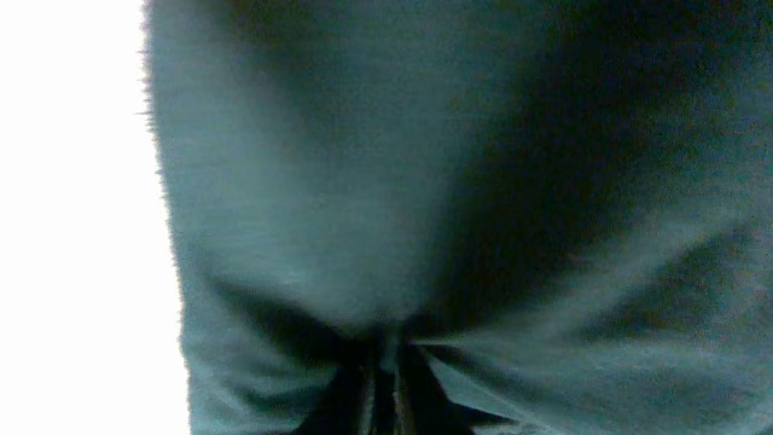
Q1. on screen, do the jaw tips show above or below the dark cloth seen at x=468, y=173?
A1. below

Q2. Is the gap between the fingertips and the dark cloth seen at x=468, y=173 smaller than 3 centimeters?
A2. no

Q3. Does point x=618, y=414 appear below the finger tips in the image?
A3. yes

